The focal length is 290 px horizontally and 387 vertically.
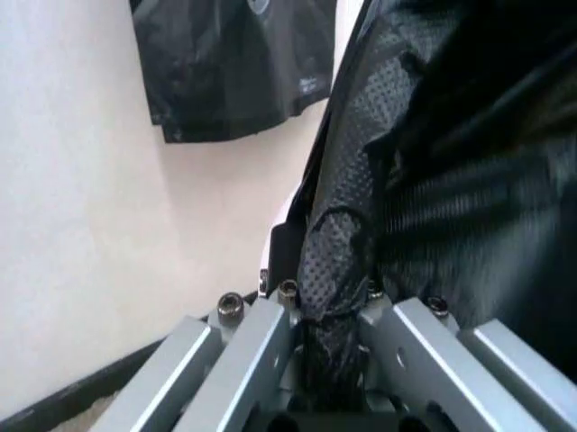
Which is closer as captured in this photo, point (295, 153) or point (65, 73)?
point (65, 73)

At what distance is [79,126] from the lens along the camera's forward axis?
1.093ft

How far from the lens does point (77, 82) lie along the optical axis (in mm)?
316

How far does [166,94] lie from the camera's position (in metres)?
0.30

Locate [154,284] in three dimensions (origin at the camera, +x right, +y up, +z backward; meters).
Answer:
(-0.215, -0.082, -0.472)

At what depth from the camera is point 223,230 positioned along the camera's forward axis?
503mm

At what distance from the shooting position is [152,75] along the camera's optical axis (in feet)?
0.97

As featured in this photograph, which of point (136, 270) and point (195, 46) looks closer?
point (195, 46)

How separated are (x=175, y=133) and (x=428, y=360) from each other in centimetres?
32.4

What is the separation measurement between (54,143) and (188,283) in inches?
9.97

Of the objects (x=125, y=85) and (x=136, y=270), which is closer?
(x=125, y=85)

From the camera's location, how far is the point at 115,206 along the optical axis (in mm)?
392

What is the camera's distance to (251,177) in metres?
0.49

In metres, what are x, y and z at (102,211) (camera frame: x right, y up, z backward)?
(-0.246, 0.005, -0.385)

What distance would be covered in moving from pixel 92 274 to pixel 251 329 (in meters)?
0.43

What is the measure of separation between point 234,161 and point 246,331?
40.8 cm

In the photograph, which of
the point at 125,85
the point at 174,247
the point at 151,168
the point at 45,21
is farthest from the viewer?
the point at 174,247

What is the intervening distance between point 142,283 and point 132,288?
1.6cm

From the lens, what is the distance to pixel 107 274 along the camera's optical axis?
422 millimetres

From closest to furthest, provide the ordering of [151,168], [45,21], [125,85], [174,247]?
1. [45,21]
2. [125,85]
3. [151,168]
4. [174,247]

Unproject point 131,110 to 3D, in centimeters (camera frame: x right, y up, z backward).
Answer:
(-19.2, 9.9, -35.6)

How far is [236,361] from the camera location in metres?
0.07

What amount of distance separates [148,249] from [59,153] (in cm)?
15.2
